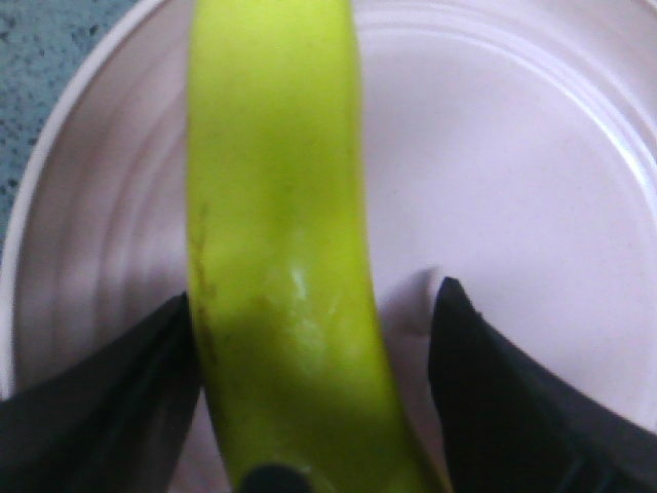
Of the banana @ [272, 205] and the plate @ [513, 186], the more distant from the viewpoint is the plate.
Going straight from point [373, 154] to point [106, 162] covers 0.069 m.
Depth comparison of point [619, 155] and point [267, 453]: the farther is point [619, 155].
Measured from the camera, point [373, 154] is 0.142 m away.
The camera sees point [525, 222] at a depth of 0.147 m.
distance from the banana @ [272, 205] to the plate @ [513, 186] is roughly 0.082 m
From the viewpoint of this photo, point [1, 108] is 0.134 m away.
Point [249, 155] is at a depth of 0.099 m.
